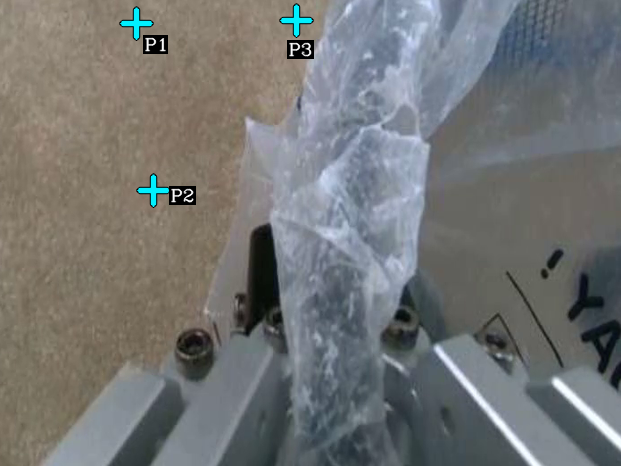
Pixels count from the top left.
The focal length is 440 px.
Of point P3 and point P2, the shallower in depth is point P2.
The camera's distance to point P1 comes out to 16.8 in.
